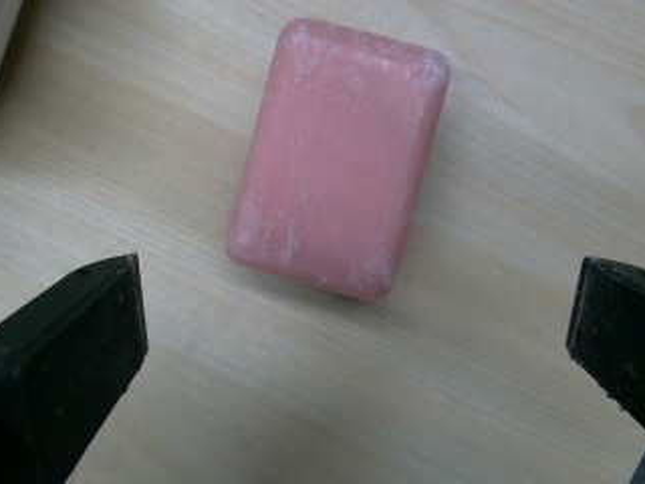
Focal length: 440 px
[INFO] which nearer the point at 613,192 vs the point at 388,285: the point at 388,285
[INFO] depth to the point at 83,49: 0.158 m
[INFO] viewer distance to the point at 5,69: 0.159 m
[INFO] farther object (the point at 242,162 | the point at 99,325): the point at 242,162
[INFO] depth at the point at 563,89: 0.152 m
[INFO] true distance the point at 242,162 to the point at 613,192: 0.130 m
